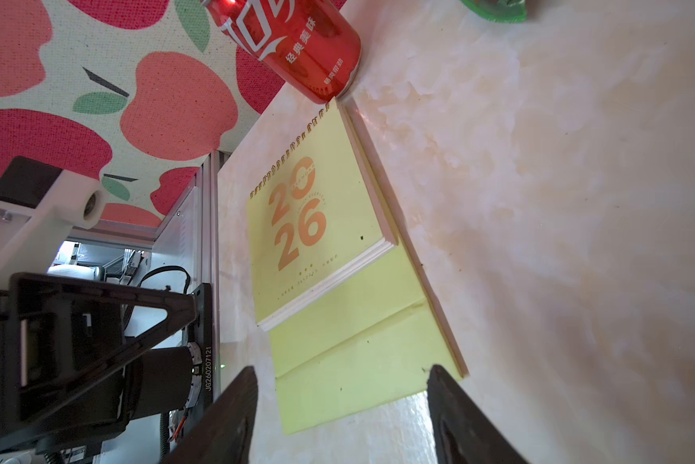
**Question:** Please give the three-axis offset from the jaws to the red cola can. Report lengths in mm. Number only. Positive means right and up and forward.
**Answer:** [-31, 119, 167]

